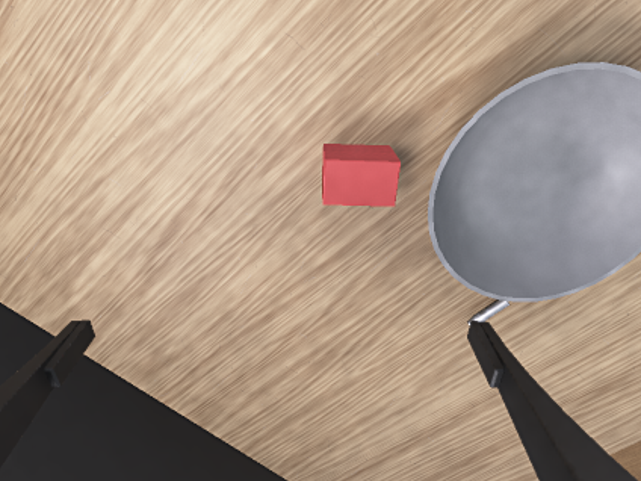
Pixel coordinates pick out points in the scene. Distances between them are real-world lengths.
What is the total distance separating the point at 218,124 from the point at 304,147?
5.3 centimetres

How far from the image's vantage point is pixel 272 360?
0.324 meters

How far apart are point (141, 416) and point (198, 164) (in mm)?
415

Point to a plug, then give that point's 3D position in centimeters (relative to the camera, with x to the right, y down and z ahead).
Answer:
[489, 310], at (12.6, 5.2, 29.5)

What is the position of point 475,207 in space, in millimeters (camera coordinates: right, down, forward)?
(102, -21, 258)

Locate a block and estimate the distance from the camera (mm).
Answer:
(359,174), 214 mm

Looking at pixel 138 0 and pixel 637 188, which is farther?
pixel 637 188

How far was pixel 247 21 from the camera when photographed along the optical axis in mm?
210

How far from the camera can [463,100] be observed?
9.09 inches

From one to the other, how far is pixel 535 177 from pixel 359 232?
11.7 centimetres

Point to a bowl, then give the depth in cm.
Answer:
[558,182], 25.1 cm

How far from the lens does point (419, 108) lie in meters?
0.232

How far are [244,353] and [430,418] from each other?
0.180m

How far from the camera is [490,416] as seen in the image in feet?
1.178

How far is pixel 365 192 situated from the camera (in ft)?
0.717

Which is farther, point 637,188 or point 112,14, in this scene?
point 637,188

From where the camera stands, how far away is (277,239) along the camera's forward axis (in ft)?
0.892

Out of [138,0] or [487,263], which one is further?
[487,263]

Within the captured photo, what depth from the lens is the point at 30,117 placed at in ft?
0.760

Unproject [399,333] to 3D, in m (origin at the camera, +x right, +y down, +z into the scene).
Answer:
(0.063, 0.074, 0.312)
